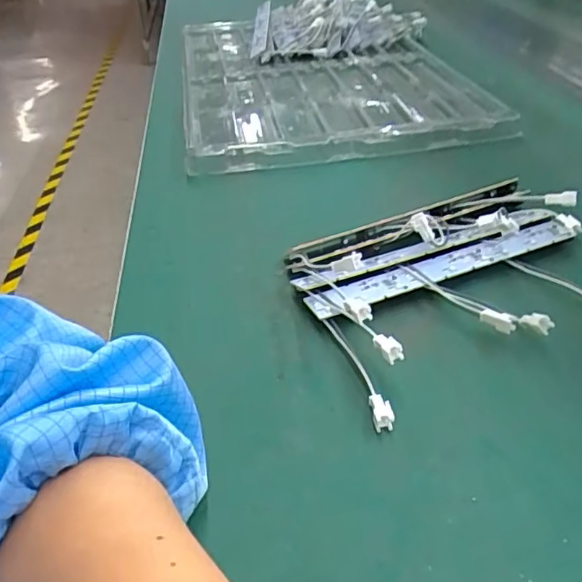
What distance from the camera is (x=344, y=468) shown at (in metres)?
0.265

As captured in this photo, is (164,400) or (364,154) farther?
(364,154)

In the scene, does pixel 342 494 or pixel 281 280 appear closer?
pixel 342 494

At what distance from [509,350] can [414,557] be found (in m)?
0.137

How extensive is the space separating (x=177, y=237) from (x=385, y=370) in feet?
0.682

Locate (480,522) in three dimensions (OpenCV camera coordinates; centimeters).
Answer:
(8.0, 9.7, 23.9)

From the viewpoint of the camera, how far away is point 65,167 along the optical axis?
2001 mm

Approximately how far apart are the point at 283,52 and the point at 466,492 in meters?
0.666

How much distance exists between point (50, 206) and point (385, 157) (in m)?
1.607

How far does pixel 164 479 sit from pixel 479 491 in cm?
13.6

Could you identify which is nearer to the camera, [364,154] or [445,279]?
[445,279]

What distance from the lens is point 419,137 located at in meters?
0.539

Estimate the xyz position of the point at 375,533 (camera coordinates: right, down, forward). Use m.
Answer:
(0.035, 0.101, 0.236)

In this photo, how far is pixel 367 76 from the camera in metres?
0.744

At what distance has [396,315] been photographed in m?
0.342

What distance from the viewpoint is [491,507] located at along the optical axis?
244 mm

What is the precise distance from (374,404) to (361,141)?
0.316 meters

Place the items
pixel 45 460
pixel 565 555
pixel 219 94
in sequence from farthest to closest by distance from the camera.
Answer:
pixel 219 94, pixel 565 555, pixel 45 460

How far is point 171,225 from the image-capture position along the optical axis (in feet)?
1.480

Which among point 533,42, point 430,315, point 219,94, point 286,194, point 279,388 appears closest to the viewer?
point 279,388

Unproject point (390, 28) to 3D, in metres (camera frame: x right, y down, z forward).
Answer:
(0.148, -0.392, 0.849)

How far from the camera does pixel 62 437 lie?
0.184 meters

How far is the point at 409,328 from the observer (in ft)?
1.101
